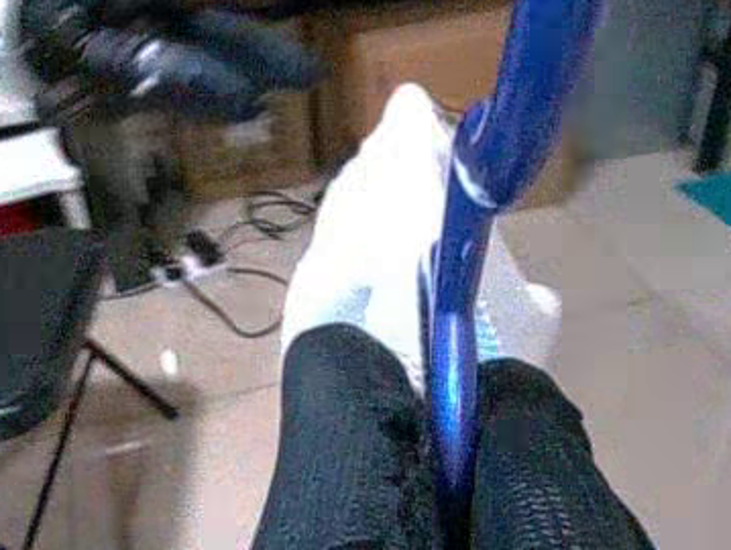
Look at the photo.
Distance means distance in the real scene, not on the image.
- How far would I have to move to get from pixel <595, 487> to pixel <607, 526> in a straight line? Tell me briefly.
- ~0.005 m
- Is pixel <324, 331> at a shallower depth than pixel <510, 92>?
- no
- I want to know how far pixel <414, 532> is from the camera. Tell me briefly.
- 0.063 m, roughly.
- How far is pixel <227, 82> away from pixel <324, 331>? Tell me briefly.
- That's roughly 0.223 m.
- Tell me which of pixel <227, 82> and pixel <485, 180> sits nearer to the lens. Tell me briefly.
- Should be pixel <485, 180>.
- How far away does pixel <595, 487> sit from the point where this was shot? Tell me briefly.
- Around 0.065 m.
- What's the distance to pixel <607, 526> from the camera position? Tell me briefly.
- It's 0.061 m away.
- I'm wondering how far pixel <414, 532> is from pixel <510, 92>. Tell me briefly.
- roughly 0.036 m
